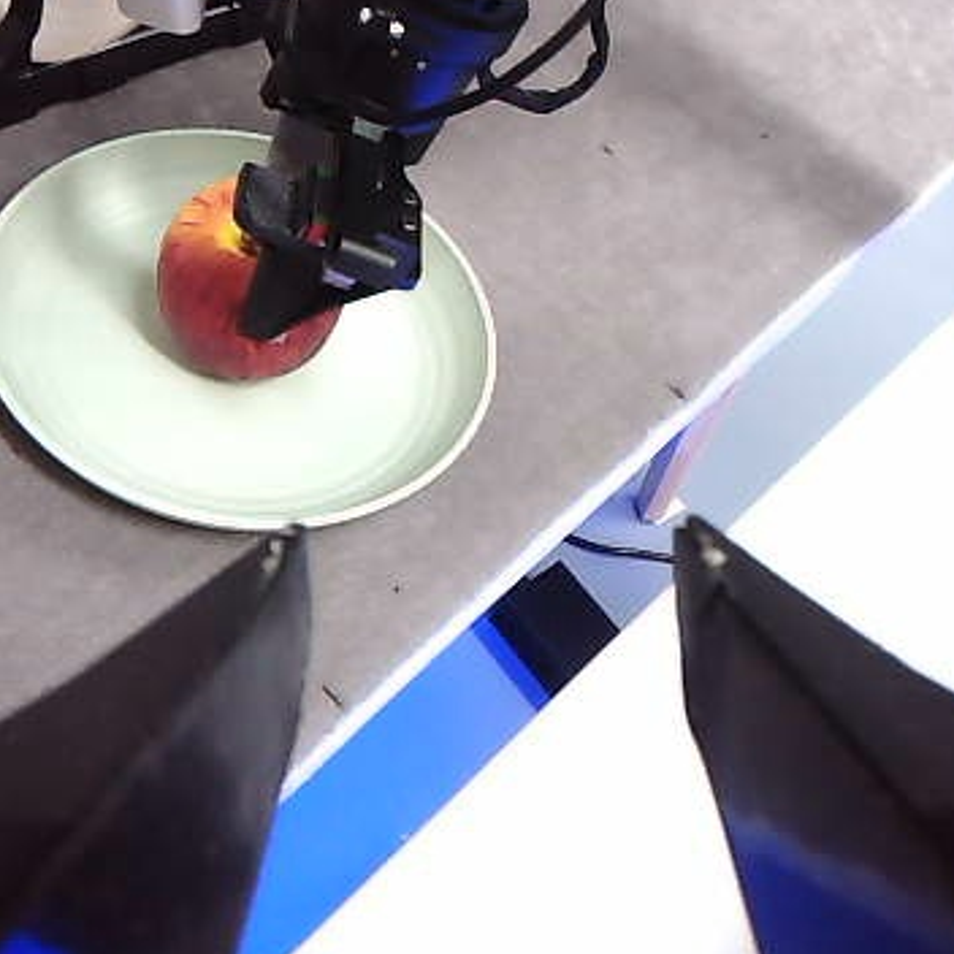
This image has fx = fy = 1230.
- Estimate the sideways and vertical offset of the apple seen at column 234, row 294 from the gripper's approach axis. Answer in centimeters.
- 9 centimeters left, 7 centimeters down.
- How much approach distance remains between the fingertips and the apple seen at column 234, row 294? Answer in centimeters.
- About 30 centimeters.
